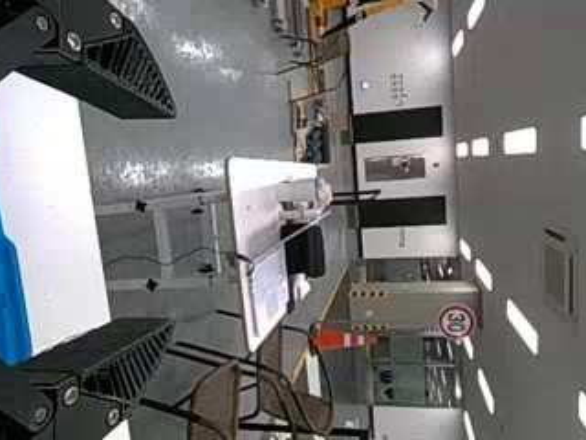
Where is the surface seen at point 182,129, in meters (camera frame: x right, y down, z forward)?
(-0.646, -0.533, 2.364)

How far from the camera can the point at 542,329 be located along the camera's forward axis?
4.28 m

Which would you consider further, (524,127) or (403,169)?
(403,169)

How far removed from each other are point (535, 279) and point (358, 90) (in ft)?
17.55

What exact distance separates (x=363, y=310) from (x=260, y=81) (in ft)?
16.97

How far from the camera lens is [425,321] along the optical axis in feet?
23.74

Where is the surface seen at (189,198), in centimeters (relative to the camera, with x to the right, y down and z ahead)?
(-33.6, -6.9, 131.9)

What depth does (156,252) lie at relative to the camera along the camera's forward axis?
6.524 ft

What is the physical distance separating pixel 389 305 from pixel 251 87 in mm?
5281

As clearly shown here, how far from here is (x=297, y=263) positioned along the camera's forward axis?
156.3cm

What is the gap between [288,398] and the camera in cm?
208.1

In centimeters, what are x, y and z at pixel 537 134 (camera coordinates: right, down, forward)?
(264.0, -92.1, 410.2)

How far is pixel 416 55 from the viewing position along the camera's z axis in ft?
26.17

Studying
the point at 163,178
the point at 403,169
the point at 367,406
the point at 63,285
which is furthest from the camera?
the point at 367,406

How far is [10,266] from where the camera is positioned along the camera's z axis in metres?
0.35

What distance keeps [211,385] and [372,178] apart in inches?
289.07

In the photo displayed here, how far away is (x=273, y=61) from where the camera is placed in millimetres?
4005

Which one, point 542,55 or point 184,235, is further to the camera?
point 542,55

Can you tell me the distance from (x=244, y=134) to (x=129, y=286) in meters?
2.03

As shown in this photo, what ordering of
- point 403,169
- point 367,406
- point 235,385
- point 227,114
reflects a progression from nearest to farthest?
1. point 235,385
2. point 227,114
3. point 403,169
4. point 367,406

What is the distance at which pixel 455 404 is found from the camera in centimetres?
915.3

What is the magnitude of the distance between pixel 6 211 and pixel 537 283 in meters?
5.04

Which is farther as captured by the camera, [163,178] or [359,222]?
[359,222]
